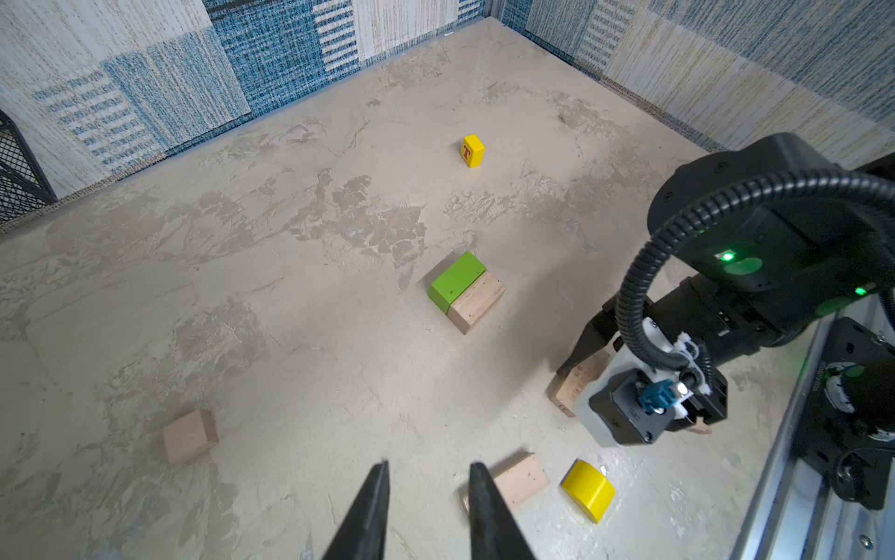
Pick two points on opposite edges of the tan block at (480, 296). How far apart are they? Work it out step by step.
True span ≈ 6.6 cm
Edge pixels: (454, 323), (498, 279)
Span in pixels = √((498 − 454)² + (323 − 279)²) = 62 px
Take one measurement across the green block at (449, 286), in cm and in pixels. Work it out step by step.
True span ≈ 6.6 cm
Edge pixels: (435, 303), (475, 257)
Span in pixels = √((475 − 435)² + (303 − 257)²) = 61 px
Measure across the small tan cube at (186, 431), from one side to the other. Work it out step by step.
True span ≈ 3.3 cm
Edge pixels: (179, 418), (199, 454)
Span in pixels = √((199 − 179)² + (454 − 418)²) = 41 px
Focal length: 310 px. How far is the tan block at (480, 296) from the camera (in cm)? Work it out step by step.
Distance = focal length × true span / span in pixels = 310 × 6.6 / 62 = 33.0 cm
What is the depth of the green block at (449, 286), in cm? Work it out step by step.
Distance = focal length × true span / span in pixels = 310 × 6.6 / 61 = 33.5 cm
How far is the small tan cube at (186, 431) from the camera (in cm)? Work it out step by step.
Distance = focal length × true span / span in pixels = 310 × 3.3 / 41 = 25.0 cm
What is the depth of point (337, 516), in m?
0.26
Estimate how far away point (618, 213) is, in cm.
44.2
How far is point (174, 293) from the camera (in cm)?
33.8
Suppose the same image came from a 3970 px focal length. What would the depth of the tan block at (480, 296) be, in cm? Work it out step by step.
Distance = focal length × true span / span in pixels = 3970 × 6.6 / 62 = 422.6 cm
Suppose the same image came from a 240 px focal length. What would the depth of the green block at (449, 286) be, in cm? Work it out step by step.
Distance = focal length × true span / span in pixels = 240 × 6.6 / 61 = 26.0 cm
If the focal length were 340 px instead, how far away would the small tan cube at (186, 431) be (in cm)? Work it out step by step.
Distance = focal length × true span / span in pixels = 340 × 3.3 / 41 = 27.4 cm
